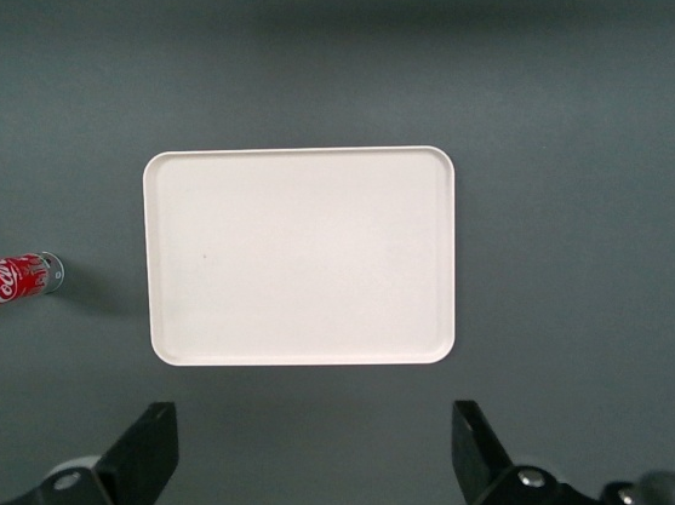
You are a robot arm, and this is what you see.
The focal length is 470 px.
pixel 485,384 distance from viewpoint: 581 mm.
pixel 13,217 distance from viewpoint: 576 mm.
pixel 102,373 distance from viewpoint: 592 mm.
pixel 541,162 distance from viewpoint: 556 mm.
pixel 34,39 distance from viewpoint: 557 mm.
